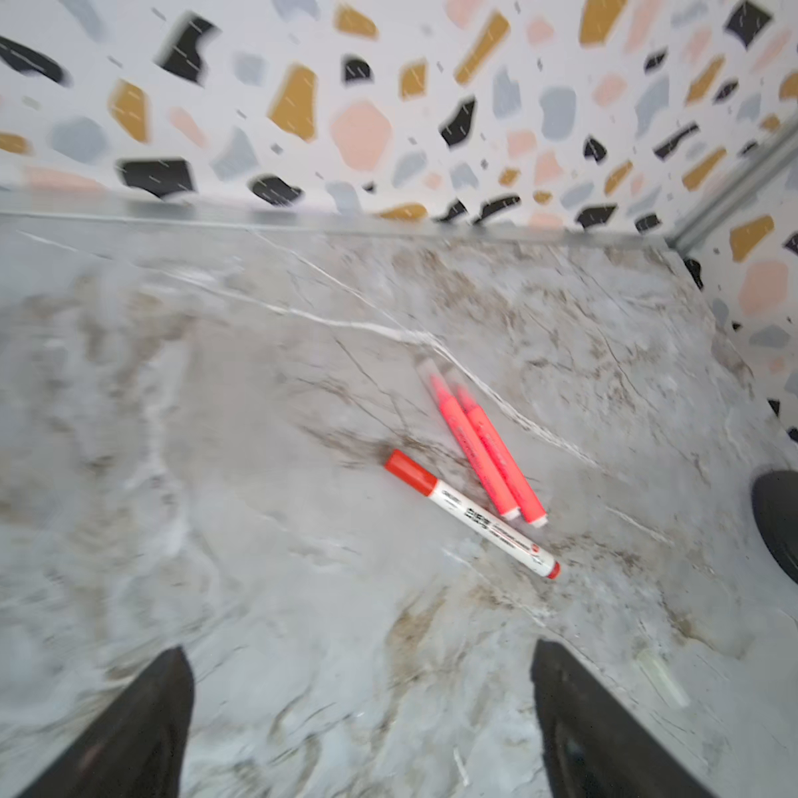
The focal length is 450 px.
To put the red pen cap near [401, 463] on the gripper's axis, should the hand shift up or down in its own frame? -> down
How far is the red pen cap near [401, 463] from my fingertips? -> approx. 0.226 m
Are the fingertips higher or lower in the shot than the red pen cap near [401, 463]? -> lower
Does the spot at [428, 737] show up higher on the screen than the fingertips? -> no
